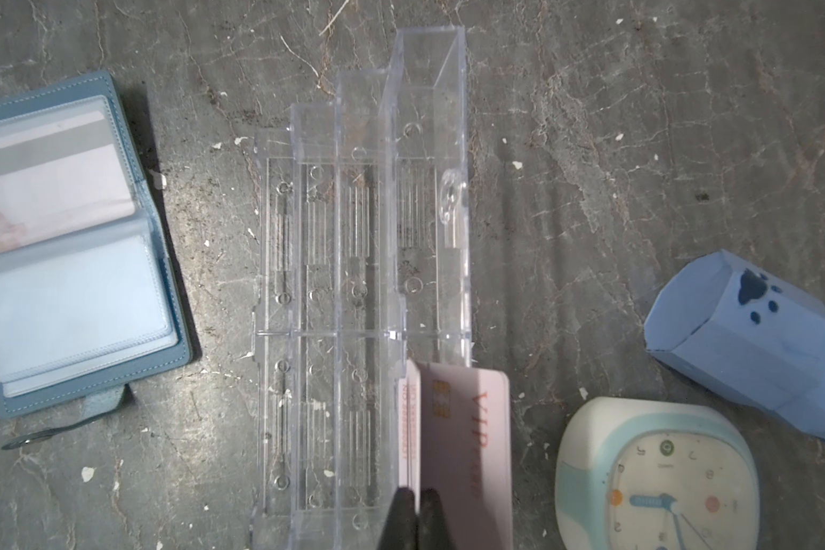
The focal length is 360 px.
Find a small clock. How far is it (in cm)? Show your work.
Pixel: (658, 485)
Edge pixels: (556, 493), (759, 511)
Size in pixels = sqrt((759 - 556)^2 + (511 - 493)^2) = 204 px
Physical size: about 10.3 cm
Depth = focal length * physical size / size in pixels = 360 * 10.3 / 204 = 18.2 cm
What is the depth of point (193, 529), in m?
0.202
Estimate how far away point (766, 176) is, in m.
0.233
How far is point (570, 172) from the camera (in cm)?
22.5
